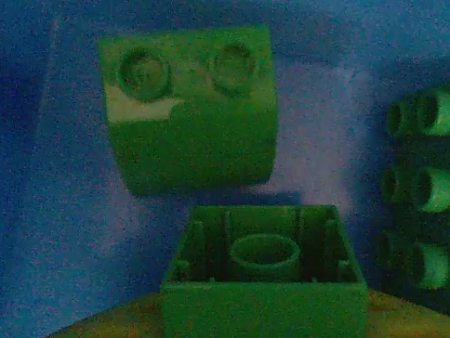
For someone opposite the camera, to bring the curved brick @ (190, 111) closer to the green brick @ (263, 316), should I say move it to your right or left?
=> left
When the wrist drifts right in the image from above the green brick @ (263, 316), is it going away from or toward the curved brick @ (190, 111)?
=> away from
